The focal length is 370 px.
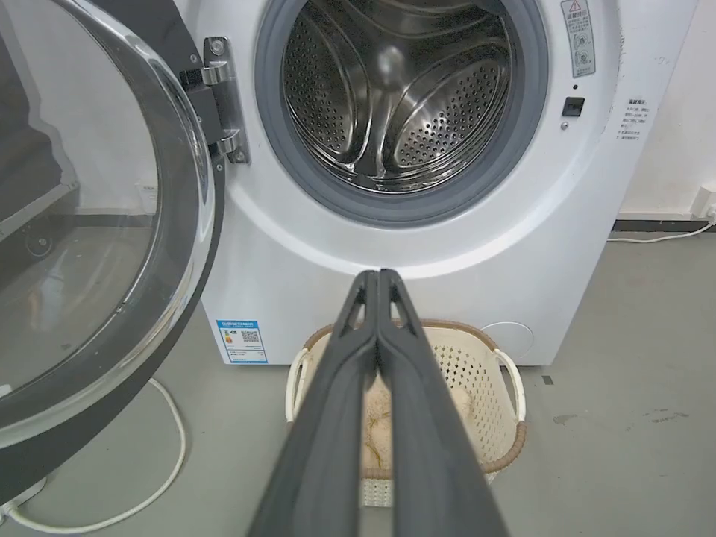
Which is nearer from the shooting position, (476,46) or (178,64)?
(178,64)

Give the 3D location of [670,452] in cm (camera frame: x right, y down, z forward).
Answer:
(50.5, 30.1, 54.3)

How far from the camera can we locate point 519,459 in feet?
1.823

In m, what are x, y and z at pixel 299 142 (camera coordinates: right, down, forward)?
(-0.076, -0.162, 0.471)

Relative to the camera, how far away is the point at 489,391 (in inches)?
21.45

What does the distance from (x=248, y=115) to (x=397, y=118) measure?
40.4 centimetres

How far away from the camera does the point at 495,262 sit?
52.1 cm

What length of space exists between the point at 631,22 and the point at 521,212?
24.0 centimetres

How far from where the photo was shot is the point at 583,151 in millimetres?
431

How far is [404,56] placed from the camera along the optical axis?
71.6cm

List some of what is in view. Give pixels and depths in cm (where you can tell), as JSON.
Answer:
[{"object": "white washing machine", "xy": [554, 246], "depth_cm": 49.9}, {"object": "black washing machine door", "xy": [47, 246]}]

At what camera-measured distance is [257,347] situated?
0.659 metres

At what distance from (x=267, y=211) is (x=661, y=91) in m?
0.505

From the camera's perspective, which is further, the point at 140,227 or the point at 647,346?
the point at 647,346

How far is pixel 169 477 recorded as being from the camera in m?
0.565

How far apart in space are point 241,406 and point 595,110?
0.695 meters

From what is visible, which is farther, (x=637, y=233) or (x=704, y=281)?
(x=637, y=233)

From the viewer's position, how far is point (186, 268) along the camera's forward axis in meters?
0.323
